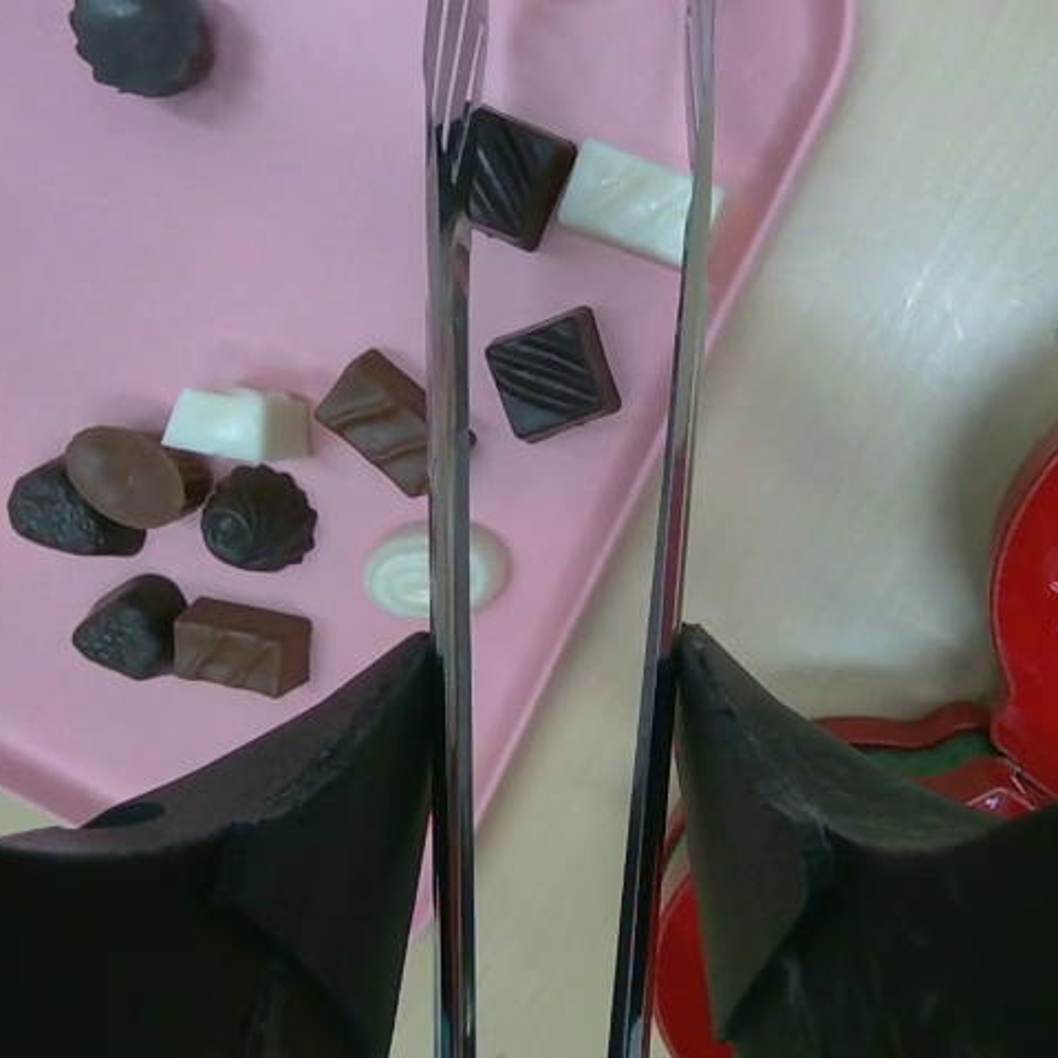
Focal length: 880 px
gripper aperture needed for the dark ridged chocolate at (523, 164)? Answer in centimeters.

Close to 2.1 centimeters.

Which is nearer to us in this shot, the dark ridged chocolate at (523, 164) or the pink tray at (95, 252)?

The nearer one is the dark ridged chocolate.

